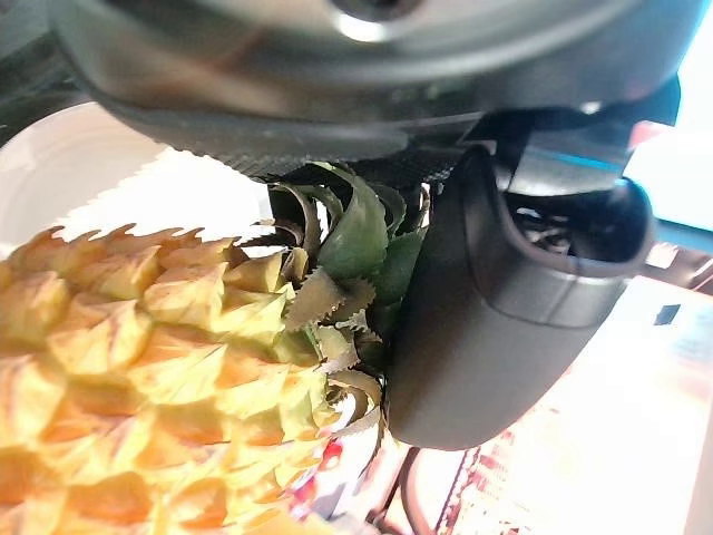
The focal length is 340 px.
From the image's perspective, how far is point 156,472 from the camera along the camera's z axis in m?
0.076

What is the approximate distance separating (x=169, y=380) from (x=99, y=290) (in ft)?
0.109

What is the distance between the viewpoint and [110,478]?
73 millimetres

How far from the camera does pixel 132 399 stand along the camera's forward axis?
76mm

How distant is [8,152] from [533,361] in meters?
0.270

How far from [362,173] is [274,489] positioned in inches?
3.31

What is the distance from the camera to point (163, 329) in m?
0.083

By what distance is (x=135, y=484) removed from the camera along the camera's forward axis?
7.5 centimetres

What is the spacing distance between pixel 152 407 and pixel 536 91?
0.096 m

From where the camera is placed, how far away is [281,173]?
78mm

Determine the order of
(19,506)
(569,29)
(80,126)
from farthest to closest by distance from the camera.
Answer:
1. (80,126)
2. (19,506)
3. (569,29)

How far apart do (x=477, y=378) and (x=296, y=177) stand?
61 millimetres

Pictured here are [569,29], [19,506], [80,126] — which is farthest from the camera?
[80,126]

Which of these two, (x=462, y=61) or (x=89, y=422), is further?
(x=89, y=422)

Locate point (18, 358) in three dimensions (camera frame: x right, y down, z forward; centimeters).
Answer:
(-7.6, 1.7, 7.2)

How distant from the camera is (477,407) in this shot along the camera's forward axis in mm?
74

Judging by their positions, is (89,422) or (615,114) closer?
(615,114)

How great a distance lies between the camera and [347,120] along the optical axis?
54 millimetres

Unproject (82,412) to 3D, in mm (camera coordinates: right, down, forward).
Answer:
(-61, 28, 72)

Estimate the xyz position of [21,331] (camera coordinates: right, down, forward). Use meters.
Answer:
(-0.081, 0.012, 0.077)

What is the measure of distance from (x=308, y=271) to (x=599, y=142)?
0.062 meters

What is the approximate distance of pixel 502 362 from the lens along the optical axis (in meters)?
0.063
